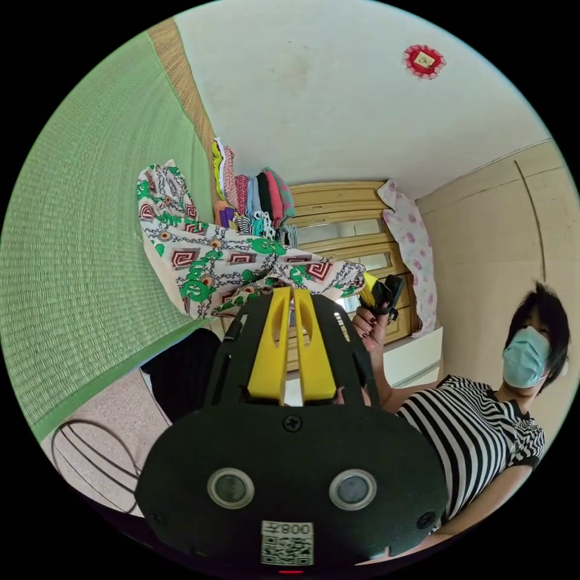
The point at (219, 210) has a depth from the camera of 61 centimeters.
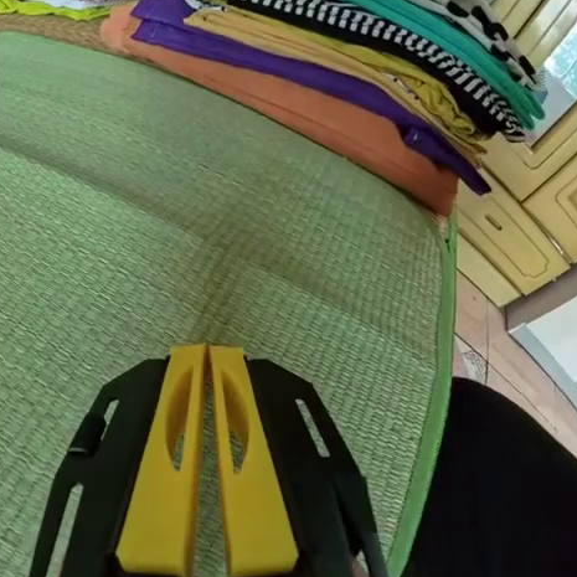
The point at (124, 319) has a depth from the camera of 15 centimeters.
